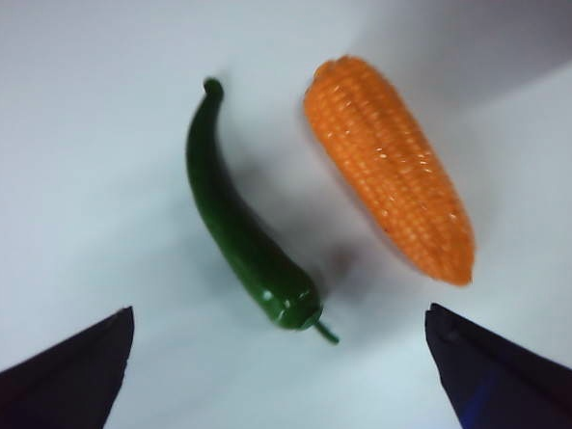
**Question:** Once the picture is given a quarter turn to the left, is the corn positioned higher or lower than the cucumber?
**Answer:** higher

**Question:** Which border of the image, right or left, is farther from the corn?
**Answer:** left

